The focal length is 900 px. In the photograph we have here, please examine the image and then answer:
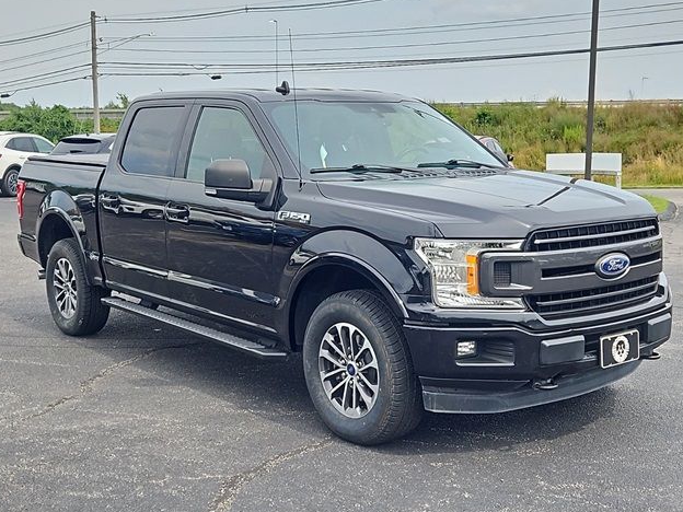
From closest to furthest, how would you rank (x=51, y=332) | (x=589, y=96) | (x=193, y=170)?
1. (x=193, y=170)
2. (x=51, y=332)
3. (x=589, y=96)

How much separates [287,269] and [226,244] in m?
0.60

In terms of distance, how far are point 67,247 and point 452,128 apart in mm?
3235

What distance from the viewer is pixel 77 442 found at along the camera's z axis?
15.8 feet

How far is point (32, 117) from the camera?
47562 mm

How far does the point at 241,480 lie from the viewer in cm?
423

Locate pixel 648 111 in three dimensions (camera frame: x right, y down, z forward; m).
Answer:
(14.85, -7.01, 43.28)

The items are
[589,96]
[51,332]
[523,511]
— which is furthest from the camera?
[589,96]

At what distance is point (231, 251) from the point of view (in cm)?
543

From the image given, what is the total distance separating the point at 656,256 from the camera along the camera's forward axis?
4953 millimetres

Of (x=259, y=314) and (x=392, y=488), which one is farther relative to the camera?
(x=259, y=314)

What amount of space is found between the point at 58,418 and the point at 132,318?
2816 mm

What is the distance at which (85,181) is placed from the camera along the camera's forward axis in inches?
271

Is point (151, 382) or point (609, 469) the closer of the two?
point (609, 469)

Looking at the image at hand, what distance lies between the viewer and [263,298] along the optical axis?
17.3 ft

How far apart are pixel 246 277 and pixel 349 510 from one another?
186 centimetres

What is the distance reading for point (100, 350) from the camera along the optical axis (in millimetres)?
6875

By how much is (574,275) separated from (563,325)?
10.1 inches

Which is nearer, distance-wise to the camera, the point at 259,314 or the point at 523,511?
the point at 523,511

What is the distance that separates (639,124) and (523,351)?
41027mm

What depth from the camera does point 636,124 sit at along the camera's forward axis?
42500 millimetres

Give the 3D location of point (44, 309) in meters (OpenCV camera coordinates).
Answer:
(-2.82, 0.50, 8.50)

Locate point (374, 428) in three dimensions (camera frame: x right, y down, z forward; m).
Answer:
(0.17, 0.88, 4.59)
